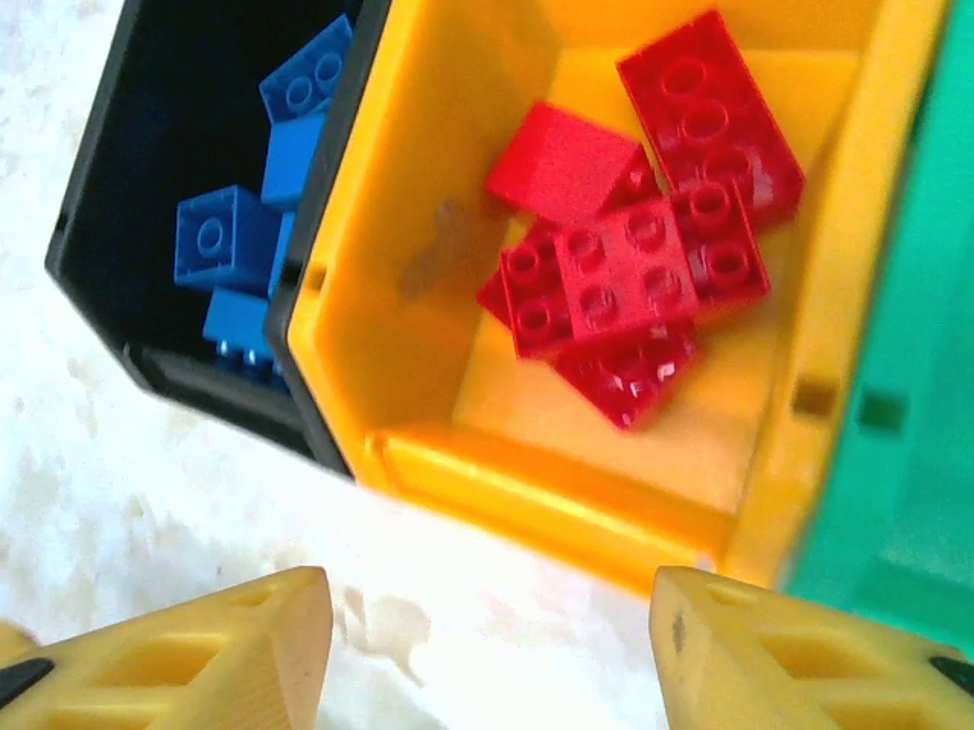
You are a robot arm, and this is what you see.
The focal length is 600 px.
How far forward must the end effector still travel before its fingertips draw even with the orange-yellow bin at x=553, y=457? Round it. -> 4 inches.
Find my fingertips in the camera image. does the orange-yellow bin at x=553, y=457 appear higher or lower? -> Higher.
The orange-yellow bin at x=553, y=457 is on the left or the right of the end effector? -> Right.
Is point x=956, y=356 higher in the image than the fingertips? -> Yes.
